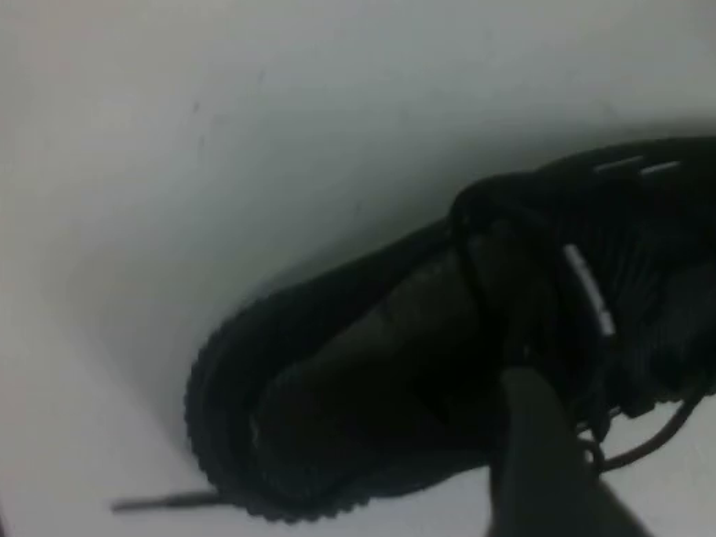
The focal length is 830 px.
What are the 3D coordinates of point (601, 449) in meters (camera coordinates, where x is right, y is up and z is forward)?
(0.093, -0.069, 0.322)

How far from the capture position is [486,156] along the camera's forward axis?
345 mm

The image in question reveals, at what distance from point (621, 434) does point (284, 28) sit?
0.703 ft

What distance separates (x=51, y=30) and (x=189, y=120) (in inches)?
2.64

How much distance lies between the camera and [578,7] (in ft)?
1.19

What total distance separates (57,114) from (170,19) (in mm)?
61

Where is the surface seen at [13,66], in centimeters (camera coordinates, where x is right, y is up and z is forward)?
(-14.0, 8.2, 33.4)

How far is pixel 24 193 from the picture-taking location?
1.061 feet

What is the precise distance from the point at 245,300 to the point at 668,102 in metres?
0.20

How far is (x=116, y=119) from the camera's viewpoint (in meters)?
0.33

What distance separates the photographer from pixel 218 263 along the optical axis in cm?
32.5

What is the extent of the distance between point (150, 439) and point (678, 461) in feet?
0.66

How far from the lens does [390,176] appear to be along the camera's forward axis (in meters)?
0.34

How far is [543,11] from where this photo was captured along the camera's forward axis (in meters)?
0.36

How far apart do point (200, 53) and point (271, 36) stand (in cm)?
3.1

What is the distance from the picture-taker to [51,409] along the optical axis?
12.18 inches

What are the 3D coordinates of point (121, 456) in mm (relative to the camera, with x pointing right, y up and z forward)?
(-88, -70, 308)

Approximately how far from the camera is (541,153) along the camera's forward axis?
347 millimetres
